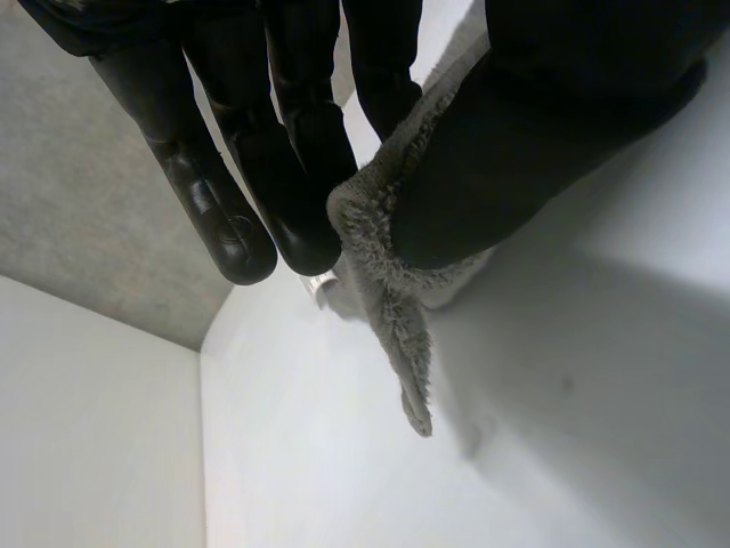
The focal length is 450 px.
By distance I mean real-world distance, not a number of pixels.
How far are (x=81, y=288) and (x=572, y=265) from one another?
27.11 inches

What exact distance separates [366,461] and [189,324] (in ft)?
1.813

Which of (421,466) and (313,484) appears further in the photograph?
(313,484)

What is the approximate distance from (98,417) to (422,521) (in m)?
0.399

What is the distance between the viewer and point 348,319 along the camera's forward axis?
373 mm

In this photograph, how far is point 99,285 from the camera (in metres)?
0.671

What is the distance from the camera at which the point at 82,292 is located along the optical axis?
0.666m

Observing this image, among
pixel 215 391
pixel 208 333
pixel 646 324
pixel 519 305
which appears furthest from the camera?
pixel 208 333

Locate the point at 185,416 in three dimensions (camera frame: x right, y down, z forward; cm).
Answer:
(-22.5, 17.2, 55.4)

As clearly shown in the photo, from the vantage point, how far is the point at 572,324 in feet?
0.664

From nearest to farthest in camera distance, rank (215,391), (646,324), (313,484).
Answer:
(646,324) < (313,484) < (215,391)

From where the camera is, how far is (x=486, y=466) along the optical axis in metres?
0.203

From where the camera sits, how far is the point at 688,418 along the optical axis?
154mm

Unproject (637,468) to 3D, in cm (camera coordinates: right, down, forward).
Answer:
(9.6, 6.8, 15.8)

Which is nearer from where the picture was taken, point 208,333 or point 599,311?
point 599,311

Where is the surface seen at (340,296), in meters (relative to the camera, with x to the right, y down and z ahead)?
(-0.023, 0.017, 0.404)

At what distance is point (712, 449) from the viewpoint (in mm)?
146

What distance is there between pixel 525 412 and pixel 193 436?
444 mm

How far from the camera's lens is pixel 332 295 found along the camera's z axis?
41.7 cm

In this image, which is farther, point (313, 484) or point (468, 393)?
point (313, 484)

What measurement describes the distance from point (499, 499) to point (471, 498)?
15 mm

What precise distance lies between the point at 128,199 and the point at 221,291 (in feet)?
0.644

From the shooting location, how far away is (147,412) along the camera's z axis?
1.702ft
